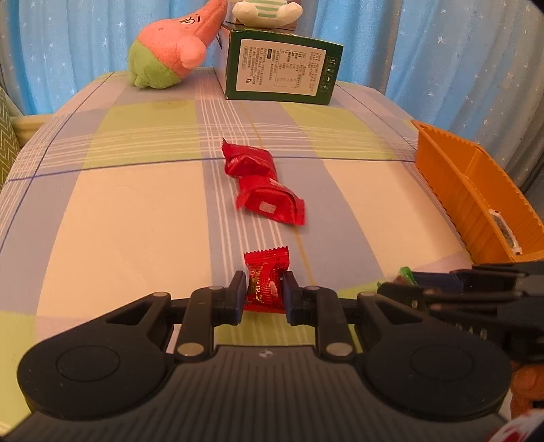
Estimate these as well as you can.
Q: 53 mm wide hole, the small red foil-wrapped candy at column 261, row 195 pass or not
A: yes
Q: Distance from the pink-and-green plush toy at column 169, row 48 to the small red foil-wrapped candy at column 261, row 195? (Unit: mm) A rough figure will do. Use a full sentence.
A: The vector from the small red foil-wrapped candy at column 261, row 195 to the pink-and-green plush toy at column 169, row 48 has a length of 340 mm.
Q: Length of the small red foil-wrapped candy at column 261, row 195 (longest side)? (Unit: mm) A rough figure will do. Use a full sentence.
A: Lengthwise, the small red foil-wrapped candy at column 261, row 195 comes in at around 62 mm.
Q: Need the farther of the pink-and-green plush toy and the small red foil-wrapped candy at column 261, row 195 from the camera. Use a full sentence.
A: Given the pink-and-green plush toy and the small red foil-wrapped candy at column 261, row 195, the farther one from the lens is the pink-and-green plush toy.
